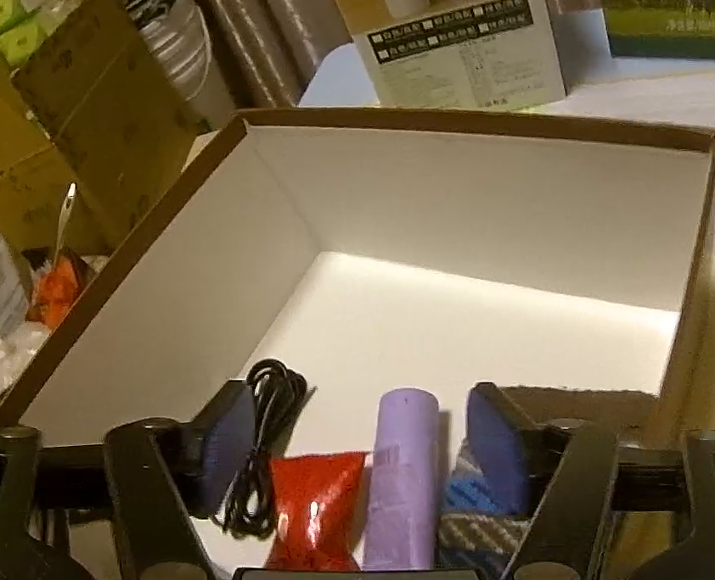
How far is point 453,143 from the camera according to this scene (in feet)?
0.91

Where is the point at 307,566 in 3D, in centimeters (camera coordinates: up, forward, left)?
(-12.1, 25.9, 2.1)

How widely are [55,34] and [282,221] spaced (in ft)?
2.65

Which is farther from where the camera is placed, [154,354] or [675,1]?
[675,1]

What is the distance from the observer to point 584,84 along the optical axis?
42.7cm

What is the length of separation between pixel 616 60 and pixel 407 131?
0.25 metres

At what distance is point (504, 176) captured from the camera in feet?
0.91

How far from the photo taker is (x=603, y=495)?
0.07m

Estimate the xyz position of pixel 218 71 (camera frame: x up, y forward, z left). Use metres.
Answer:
(0.529, 1.462, 0.340)

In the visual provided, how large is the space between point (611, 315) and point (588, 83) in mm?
208

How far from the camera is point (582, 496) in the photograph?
0.07 m

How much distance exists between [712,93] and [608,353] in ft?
0.72

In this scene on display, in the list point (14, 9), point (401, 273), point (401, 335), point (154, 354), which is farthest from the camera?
point (14, 9)

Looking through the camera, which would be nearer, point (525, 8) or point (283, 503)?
point (283, 503)

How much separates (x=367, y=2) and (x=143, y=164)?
33.40 inches

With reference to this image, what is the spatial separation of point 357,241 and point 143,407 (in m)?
0.16

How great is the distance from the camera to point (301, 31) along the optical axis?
144.8 centimetres

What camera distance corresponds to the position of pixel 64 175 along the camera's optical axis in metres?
0.94

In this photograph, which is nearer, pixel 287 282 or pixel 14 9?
pixel 287 282

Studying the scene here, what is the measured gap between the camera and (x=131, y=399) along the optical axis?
1.009 ft

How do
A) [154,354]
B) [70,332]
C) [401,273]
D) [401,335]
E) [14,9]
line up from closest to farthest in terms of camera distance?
[70,332], [154,354], [401,335], [401,273], [14,9]

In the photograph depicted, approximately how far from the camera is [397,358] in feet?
1.11

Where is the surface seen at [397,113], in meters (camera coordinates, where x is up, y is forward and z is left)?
(0.080, 0.281, -0.018)
